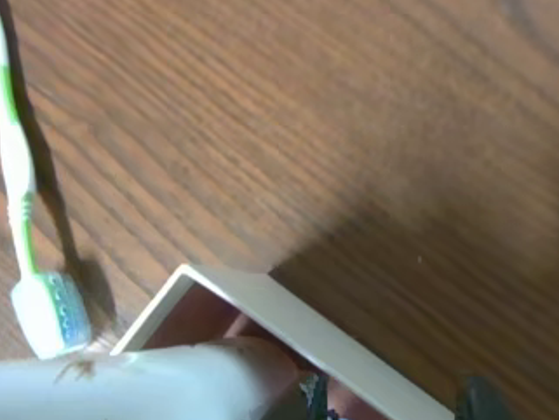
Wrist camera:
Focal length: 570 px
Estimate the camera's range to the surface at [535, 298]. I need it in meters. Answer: 0.230 m.
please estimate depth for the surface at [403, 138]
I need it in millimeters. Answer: 255 mm.
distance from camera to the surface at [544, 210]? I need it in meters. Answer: 0.235 m.
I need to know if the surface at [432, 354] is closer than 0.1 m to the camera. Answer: Nope.
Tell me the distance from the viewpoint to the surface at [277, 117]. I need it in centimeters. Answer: 27.1 cm.
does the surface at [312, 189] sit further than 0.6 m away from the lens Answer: Nope.
